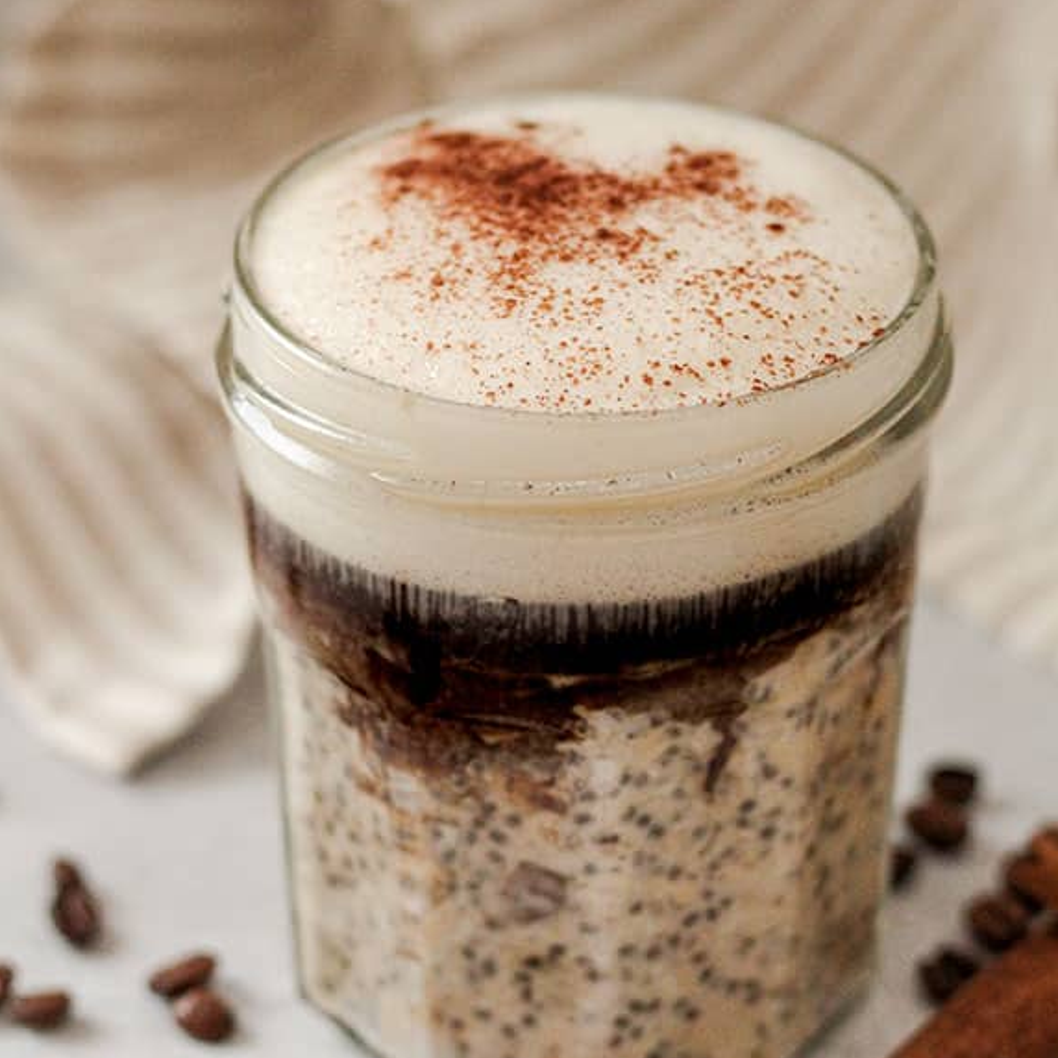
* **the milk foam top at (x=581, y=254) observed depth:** 40.2 cm
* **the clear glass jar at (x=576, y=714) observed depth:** 39.9 cm
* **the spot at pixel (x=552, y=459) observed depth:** 38.1 cm
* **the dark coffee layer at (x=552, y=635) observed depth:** 39.4 cm
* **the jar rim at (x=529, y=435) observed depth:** 38.0 cm
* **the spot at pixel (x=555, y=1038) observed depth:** 43.1 cm
